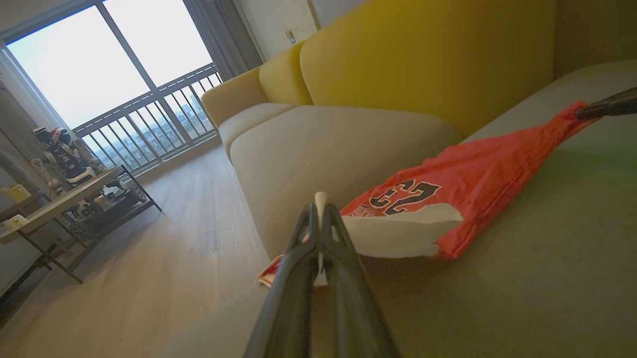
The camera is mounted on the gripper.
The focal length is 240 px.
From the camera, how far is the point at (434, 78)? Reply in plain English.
0.651 m.
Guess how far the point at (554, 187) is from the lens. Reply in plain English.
Looks like 0.262 m.
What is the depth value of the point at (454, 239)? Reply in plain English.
Depth: 0.228 m.
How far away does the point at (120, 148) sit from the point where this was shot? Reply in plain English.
Roughly 3.178 m.
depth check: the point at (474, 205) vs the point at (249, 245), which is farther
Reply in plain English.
The point at (249, 245) lies farther out.
